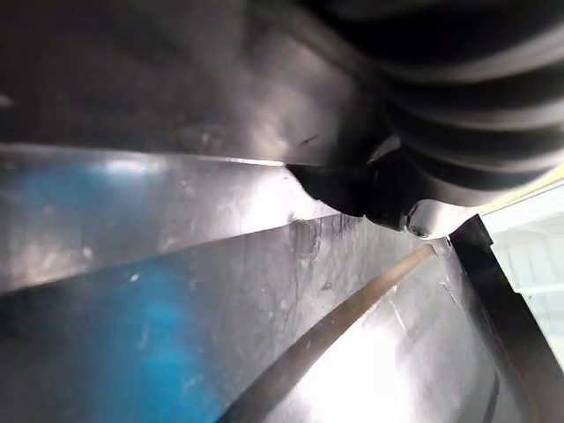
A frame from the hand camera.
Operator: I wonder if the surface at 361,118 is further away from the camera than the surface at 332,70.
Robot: Yes
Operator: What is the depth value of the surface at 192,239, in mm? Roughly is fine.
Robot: ~67mm
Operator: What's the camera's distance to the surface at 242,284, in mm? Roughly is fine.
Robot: ~75mm
